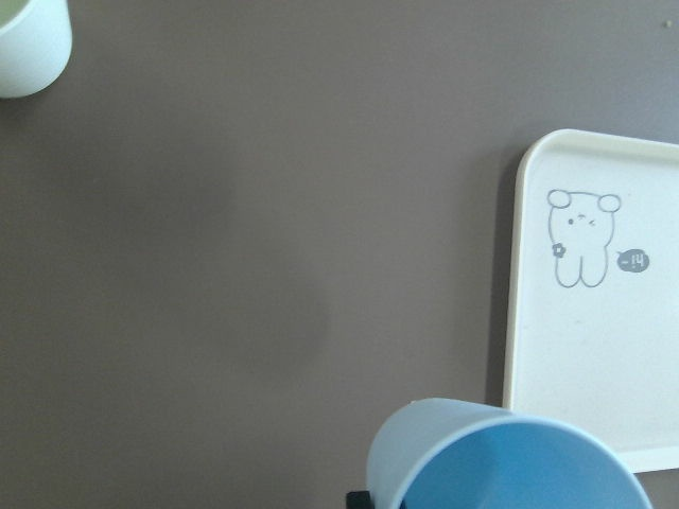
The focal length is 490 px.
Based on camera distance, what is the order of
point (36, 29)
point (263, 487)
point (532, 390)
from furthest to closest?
point (532, 390)
point (263, 487)
point (36, 29)

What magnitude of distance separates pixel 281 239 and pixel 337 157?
0.06m

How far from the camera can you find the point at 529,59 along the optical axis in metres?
0.32

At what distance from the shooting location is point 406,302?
0.961ft

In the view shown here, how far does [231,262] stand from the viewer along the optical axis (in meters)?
0.26

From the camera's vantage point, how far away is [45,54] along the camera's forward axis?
0.20 meters

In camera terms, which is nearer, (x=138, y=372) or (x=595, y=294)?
(x=138, y=372)

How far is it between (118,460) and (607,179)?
34.2 centimetres

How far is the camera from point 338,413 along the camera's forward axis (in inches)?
11.11

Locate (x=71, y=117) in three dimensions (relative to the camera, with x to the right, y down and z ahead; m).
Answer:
(-0.131, -0.069, 0.240)

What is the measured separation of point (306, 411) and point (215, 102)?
0.576 ft

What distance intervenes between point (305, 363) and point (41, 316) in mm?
134

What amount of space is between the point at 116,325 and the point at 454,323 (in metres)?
0.19

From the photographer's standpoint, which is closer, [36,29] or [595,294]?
[36,29]

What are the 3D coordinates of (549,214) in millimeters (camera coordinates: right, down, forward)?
(135, -28, 320)

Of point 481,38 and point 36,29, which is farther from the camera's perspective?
point 481,38

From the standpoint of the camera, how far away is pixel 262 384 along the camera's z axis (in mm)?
269

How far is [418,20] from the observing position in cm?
29.2

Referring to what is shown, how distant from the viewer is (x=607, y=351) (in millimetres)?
335

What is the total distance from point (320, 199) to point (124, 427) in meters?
0.16

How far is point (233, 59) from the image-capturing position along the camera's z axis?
0.26 metres

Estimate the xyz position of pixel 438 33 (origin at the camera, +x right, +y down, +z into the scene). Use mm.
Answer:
(59, -135, 297)

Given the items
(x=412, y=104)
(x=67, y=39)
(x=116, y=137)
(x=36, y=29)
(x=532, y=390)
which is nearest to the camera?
(x=36, y=29)
